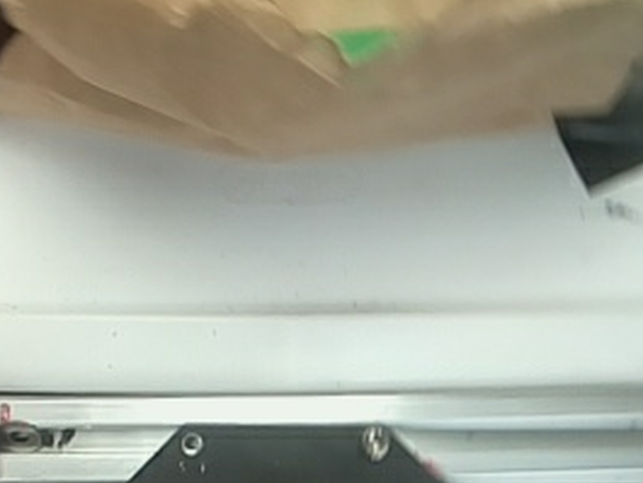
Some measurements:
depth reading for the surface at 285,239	282 mm
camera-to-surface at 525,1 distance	163 mm
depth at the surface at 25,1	183 mm
